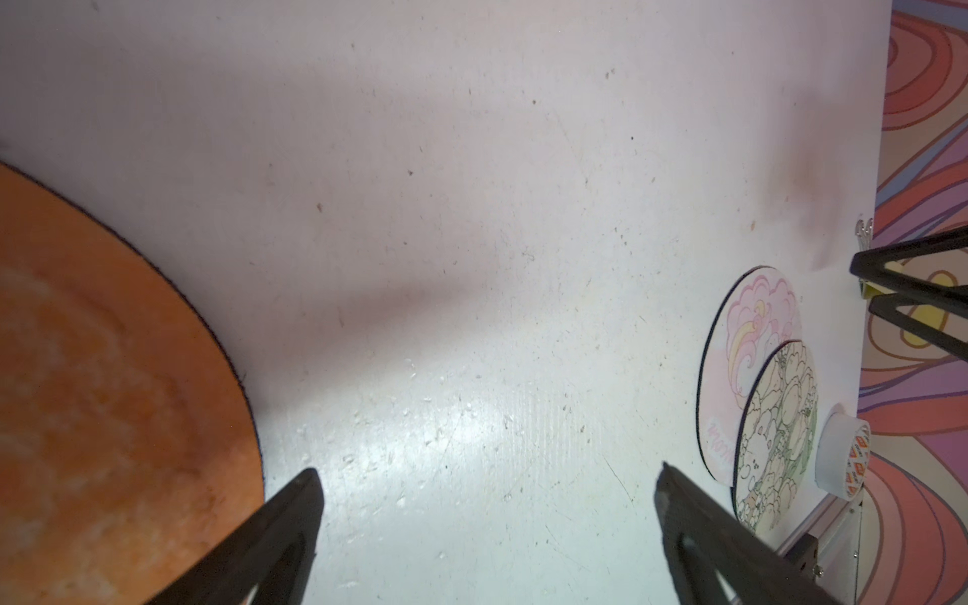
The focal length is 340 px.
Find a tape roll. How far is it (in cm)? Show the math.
Position in the image: (844, 456)
Endpoints: (835, 495), (850, 416)
Size in the image = √((850 − 835)² + (495 − 416)²) = 80 px
True size ≈ 8.8 cm
Distance from the camera = focal length × true size ÷ size in the image = 340 × 8.8 ÷ 80 = 37.4 cm
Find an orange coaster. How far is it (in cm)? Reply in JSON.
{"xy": [105, 392], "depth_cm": 9.1}
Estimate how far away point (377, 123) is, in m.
0.124
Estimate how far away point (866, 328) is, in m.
0.462
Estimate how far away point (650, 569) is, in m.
0.239
